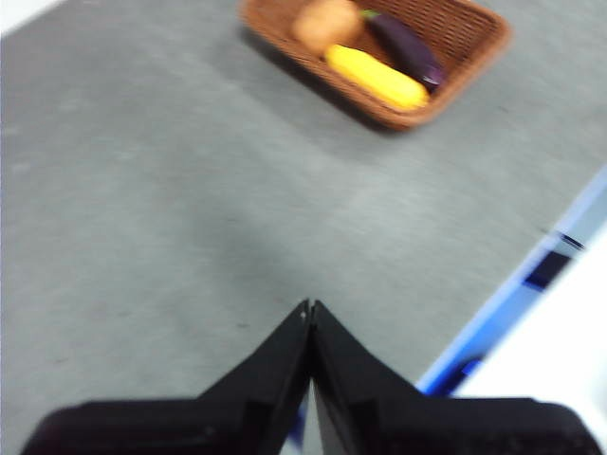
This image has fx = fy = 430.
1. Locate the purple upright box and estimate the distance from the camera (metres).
purple upright box not found
2. How much depth separates the potato at x=323, y=22 from point x=116, y=25? Use metres.
0.098
